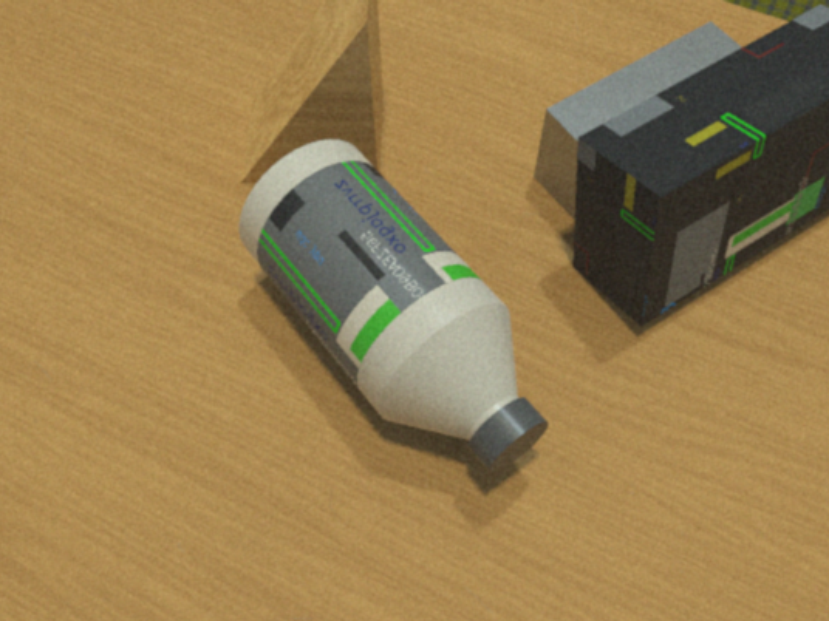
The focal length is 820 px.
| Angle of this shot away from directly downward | 31 degrees |
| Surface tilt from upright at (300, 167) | 86 degrees |
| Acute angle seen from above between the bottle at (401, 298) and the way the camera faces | 36 degrees |
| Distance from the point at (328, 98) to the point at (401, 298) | 4.6 in |
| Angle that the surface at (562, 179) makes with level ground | 90 degrees |
